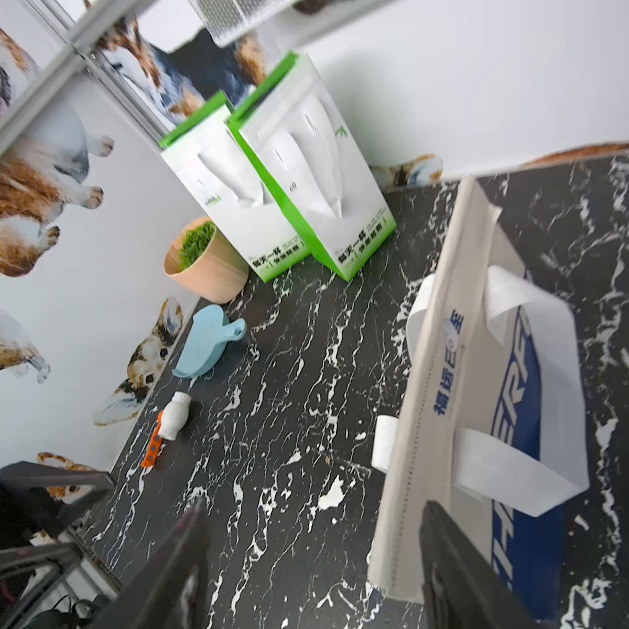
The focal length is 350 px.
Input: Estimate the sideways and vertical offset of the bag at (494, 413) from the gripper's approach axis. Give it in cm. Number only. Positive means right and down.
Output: +9.8, +4.5
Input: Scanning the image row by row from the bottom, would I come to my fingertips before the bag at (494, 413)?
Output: yes
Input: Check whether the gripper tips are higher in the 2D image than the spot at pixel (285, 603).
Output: yes
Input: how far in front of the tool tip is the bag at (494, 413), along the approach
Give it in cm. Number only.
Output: 9.3
